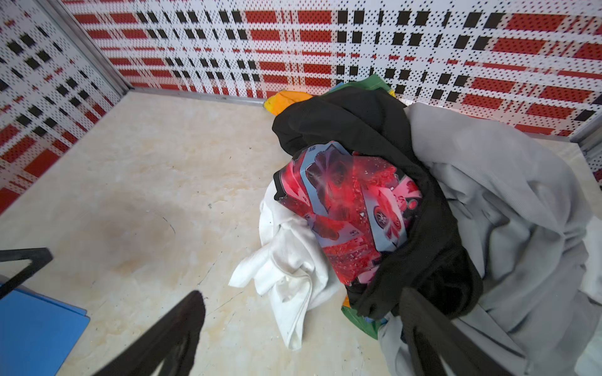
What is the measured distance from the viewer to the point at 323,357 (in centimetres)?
27.4

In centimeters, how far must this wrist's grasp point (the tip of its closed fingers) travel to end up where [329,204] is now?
14.0

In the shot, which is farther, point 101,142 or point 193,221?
point 101,142

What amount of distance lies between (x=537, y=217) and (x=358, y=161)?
0.157 metres

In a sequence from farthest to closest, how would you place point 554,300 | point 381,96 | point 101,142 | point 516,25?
point 101,142 > point 516,25 > point 381,96 > point 554,300

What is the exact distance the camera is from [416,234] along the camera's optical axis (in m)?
0.198

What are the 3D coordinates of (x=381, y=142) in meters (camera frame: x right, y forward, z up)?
(0.088, 0.243, 0.045)

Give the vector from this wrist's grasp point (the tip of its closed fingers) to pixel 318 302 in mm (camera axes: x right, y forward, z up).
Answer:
(20, 199, -104)

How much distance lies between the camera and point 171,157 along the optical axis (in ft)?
1.592

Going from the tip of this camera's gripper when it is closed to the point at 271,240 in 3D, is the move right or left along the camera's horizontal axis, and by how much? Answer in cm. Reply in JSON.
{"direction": "left", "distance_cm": 4.1}

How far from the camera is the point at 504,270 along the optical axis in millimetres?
199

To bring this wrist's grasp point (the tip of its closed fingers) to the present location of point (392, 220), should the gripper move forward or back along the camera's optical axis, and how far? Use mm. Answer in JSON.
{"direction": "forward", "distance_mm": 116}

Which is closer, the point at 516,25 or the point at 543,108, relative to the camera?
the point at 516,25

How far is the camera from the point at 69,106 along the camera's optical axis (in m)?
0.588

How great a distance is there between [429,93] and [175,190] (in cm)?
58.4

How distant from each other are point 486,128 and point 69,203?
0.725 meters

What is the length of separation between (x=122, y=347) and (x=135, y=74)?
2.264ft

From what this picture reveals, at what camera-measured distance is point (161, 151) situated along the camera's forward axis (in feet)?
1.635

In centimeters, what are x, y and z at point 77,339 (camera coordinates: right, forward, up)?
(-33.5, 31.0, -21.5)

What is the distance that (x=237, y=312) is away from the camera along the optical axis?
310 mm

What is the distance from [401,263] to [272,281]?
16.2 centimetres

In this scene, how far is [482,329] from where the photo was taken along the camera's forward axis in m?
0.201

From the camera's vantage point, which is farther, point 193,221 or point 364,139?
point 193,221

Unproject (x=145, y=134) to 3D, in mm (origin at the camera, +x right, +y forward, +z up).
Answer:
(-405, 536, 116)

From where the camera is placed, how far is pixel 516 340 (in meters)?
0.189

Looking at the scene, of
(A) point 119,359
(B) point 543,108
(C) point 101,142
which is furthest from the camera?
(C) point 101,142

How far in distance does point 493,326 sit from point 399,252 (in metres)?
0.107
